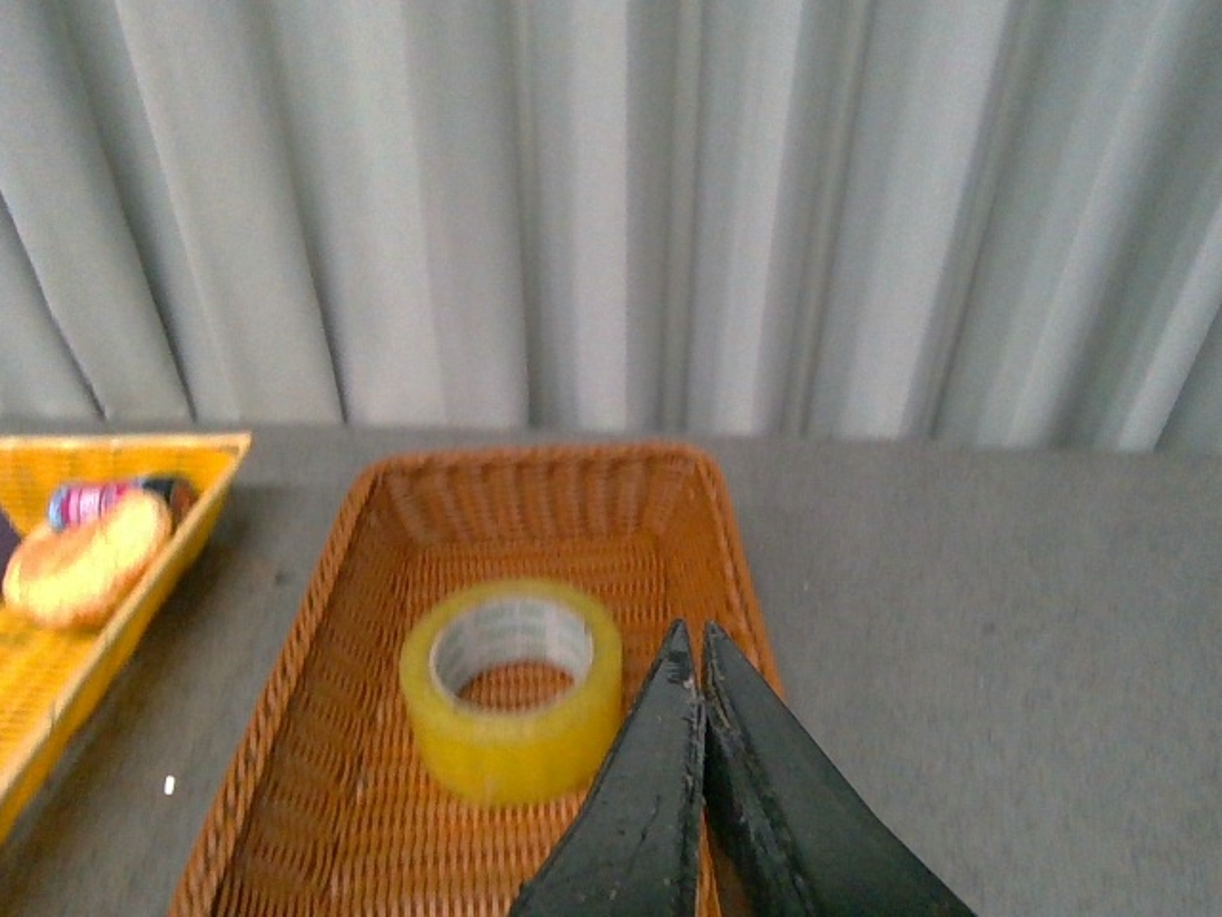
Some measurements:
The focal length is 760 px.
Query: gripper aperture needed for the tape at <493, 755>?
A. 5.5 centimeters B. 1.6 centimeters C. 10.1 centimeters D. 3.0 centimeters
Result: C.
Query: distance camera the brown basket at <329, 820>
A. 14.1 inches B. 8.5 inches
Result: A.
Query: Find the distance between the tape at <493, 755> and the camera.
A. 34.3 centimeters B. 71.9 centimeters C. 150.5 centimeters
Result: A.
